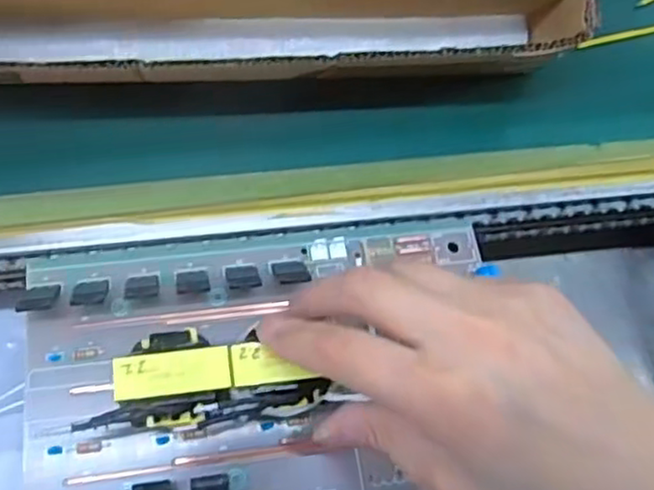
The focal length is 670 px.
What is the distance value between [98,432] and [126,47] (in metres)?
0.188

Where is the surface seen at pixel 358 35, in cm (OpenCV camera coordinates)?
(1.5, -11.3, 35.0)

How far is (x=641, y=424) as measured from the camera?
23.3cm

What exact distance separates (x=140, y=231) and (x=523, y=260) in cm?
26.5

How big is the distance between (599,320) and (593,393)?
260 mm

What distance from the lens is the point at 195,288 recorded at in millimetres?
324

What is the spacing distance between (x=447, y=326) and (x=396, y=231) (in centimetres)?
13.2

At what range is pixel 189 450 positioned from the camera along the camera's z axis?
0.303m

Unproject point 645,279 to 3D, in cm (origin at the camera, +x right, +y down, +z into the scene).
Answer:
(21.0, 1.9, 49.0)

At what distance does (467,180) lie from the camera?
350 mm

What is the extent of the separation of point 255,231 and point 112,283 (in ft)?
0.247

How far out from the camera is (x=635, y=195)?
0.379m

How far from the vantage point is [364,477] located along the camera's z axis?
313mm

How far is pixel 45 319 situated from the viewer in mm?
306

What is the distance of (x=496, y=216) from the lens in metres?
0.368

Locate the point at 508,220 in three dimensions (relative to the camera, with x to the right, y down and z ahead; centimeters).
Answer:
(9.3, -1.6, 36.9)

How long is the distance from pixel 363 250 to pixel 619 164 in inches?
5.63

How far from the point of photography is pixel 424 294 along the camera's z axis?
23.9 cm
